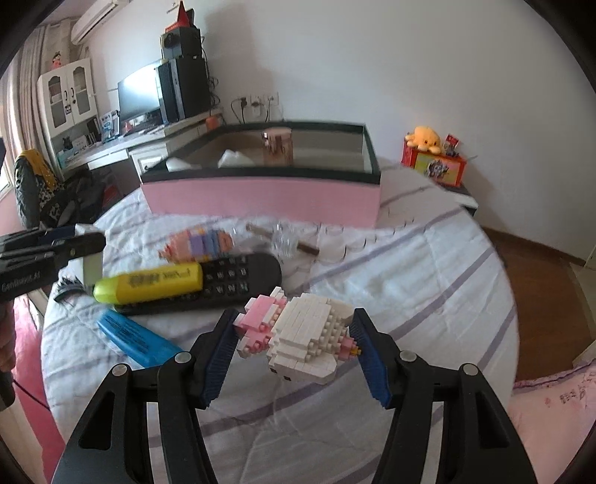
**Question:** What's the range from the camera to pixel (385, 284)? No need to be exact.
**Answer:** Around 16 cm.

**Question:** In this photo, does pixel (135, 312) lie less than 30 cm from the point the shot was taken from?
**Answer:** yes

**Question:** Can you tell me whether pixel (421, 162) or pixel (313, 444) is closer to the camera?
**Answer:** That would be pixel (313, 444).

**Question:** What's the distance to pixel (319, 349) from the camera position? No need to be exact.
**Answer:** Roughly 9 cm.

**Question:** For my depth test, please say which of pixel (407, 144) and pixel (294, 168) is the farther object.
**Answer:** Pixel (407, 144), I'd say.

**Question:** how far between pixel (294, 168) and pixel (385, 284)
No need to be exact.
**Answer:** Around 12 cm.

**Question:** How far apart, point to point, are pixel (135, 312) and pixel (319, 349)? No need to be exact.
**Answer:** Looks like 15 cm.

